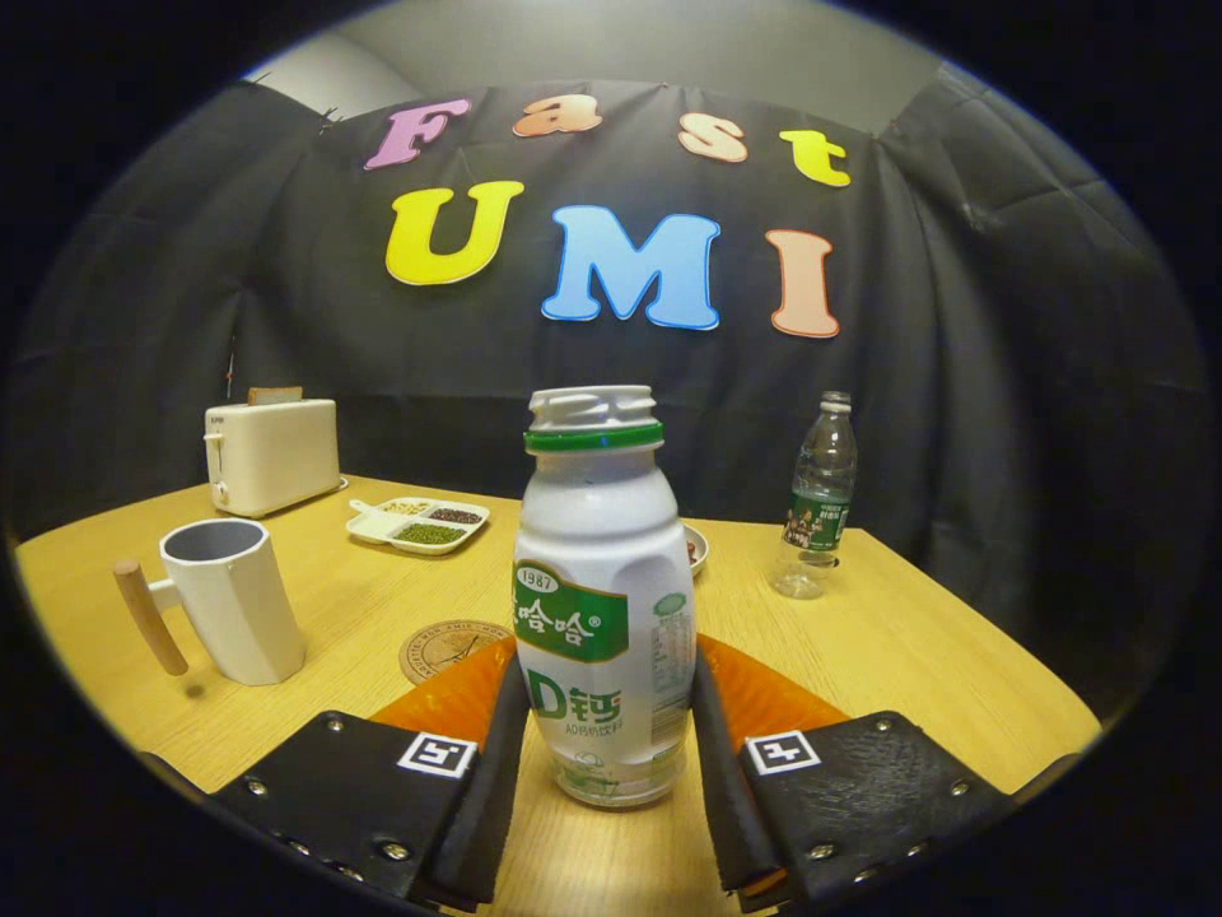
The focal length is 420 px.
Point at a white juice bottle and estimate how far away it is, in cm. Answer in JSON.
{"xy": [601, 558], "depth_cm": 9.4}
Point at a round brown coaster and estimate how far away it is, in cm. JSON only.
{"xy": [432, 651], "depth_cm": 25.0}
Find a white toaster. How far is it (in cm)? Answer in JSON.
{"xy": [267, 441], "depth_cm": 47.0}
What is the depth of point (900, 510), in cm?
76.1
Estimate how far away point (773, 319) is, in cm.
76.7
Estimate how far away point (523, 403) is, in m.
0.806
